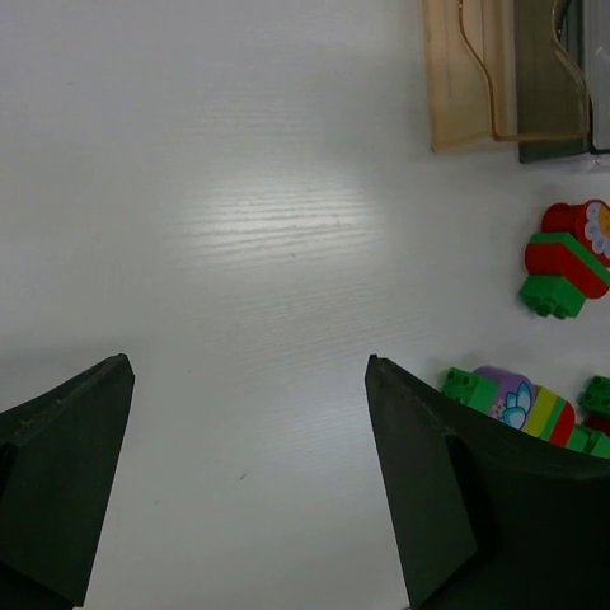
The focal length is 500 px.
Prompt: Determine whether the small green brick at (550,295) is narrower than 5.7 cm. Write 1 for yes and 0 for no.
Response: 1

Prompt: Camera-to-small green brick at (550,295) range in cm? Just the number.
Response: 37.0

